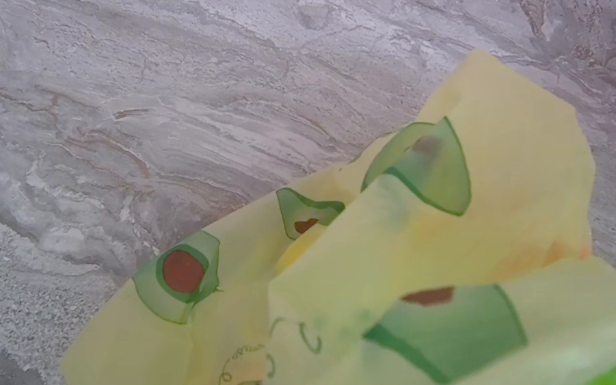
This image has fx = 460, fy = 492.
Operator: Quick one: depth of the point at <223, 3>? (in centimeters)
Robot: It's about 37.7 centimeters away.
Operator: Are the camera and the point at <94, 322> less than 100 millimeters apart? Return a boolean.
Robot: false
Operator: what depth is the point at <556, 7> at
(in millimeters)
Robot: The depth is 483 millimeters.
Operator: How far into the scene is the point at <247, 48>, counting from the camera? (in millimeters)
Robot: The point at <247, 48> sits about 362 millimeters away.
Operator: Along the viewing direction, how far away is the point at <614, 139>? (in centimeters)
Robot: It's about 41.5 centimeters away.
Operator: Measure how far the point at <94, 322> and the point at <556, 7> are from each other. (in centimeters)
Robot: 50.1 centimeters
